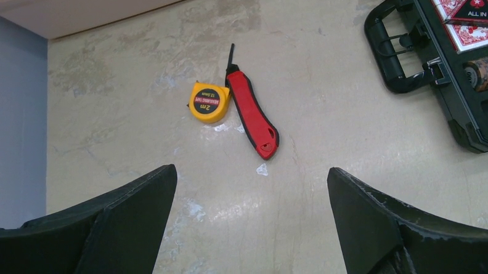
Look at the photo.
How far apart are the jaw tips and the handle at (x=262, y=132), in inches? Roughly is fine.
approx. 9 inches
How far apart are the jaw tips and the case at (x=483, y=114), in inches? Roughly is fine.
approx. 12 inches
